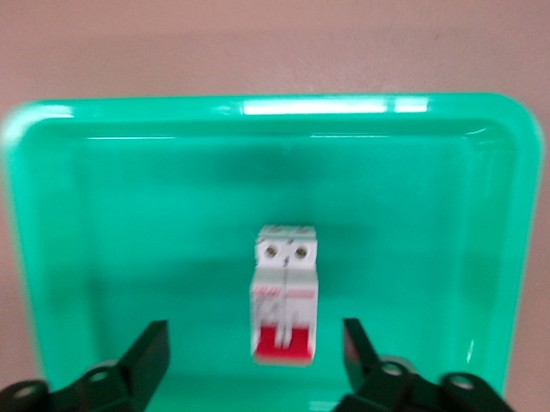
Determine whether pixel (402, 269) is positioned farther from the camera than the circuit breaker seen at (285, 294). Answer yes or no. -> yes
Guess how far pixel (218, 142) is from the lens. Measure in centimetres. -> 22.7 centimetres
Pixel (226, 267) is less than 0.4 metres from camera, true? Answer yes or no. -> yes
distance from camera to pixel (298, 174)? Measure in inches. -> 9.0 inches
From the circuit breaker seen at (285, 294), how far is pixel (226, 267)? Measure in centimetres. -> 8.0 centimetres
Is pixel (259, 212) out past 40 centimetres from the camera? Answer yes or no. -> no
